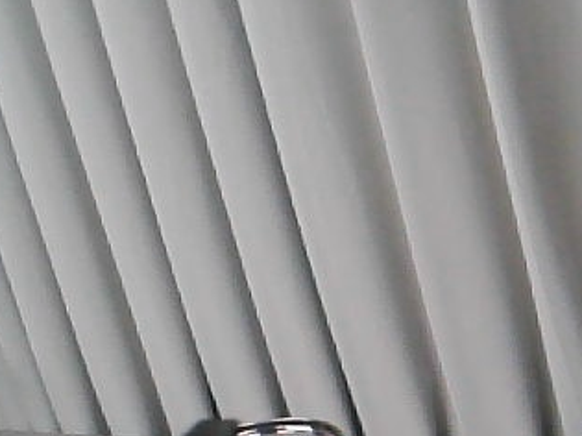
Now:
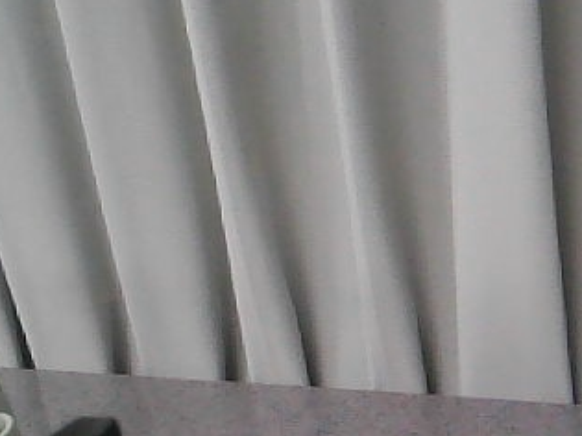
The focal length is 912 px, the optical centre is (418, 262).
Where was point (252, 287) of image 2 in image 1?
[568, 363]
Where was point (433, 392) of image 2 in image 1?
out of view
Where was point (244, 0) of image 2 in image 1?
[549, 89]
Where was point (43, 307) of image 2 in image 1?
[374, 391]
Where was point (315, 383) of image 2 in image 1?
out of view
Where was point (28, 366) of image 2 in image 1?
out of view
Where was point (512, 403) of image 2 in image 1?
out of view
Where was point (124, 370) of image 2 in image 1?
out of view
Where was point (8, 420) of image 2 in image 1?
out of view
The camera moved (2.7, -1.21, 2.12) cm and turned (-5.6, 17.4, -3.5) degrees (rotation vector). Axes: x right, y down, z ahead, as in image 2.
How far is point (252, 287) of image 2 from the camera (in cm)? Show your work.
In image 1: (568, 363)
Lens distortion: small
Without the rotation = (568, 363) rotated by (5.6, -17.4, 3.5) degrees = (285, 273)
Shift in x = 285 - 252 = 33 px
Pixels from centre = 285 - 418 = -133 px
Depth = (focal length * move right - pixels from centre * move ahead) / shift = (912 * 2.7 - (-133) * 2.12) / 33 = (2462.4 - (-281.96)) / 33 = 2744.36 / 33 = 83.2 cm
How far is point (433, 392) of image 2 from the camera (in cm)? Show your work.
In image 1: out of view, so can't triangulate
Depth: about 83.0 cm
